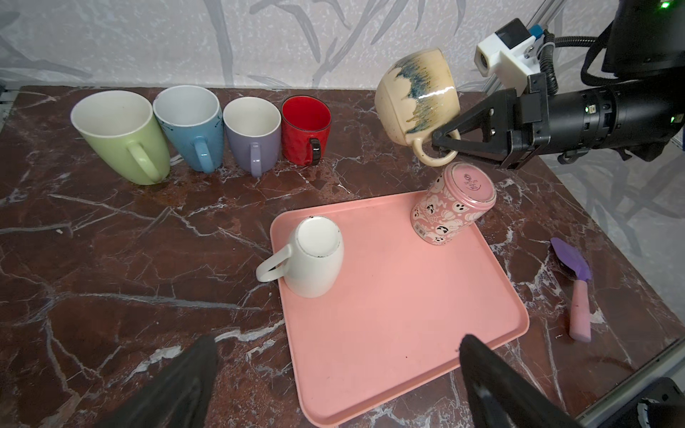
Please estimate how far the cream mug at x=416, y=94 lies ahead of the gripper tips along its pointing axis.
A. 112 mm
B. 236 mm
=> B
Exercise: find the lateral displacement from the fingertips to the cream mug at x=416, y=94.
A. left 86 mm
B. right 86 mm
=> B
